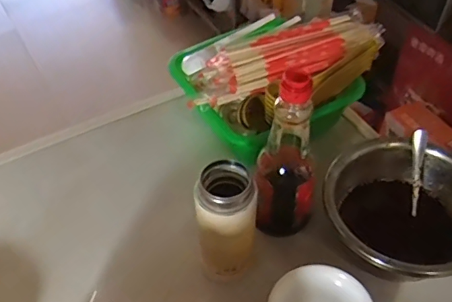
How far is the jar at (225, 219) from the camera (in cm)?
49.1
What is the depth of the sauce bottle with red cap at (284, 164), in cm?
49.8
